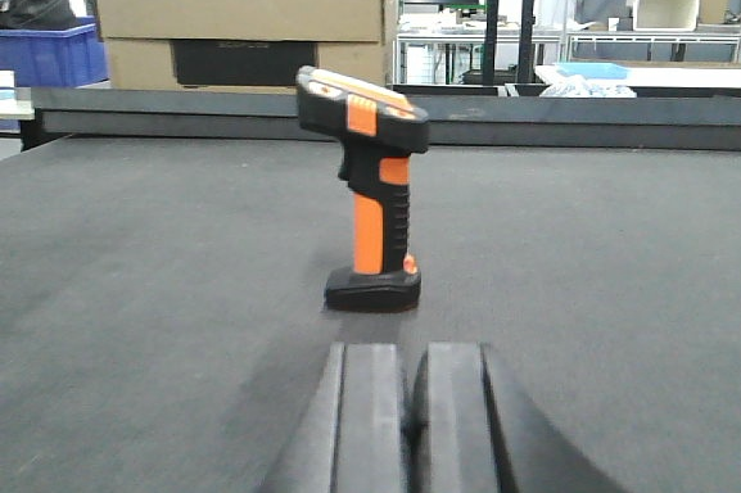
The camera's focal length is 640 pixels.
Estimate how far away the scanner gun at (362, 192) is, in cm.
50.6
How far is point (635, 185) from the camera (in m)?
0.85
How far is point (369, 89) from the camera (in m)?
0.48
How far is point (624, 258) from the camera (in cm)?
61.9
